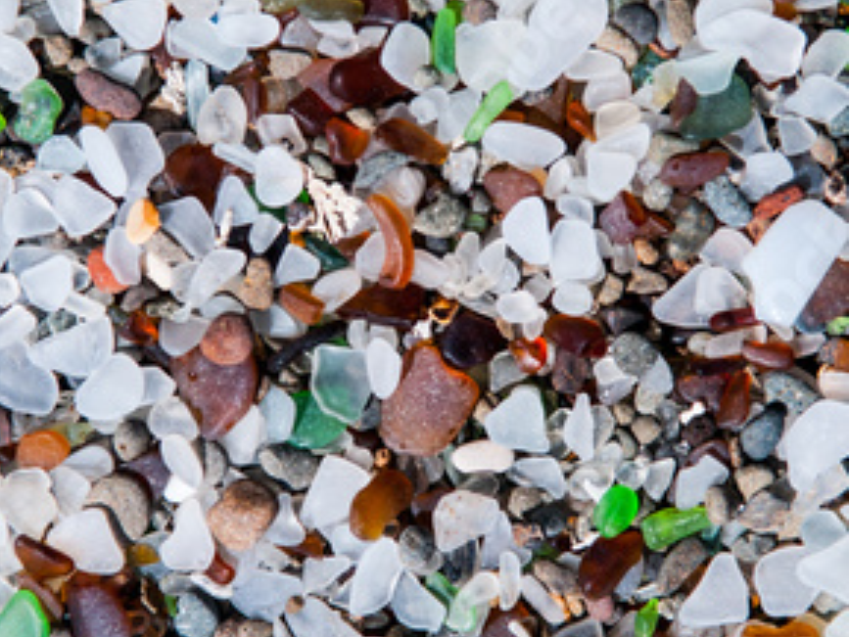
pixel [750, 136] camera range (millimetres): 316
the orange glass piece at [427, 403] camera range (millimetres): 314
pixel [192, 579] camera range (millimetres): 325
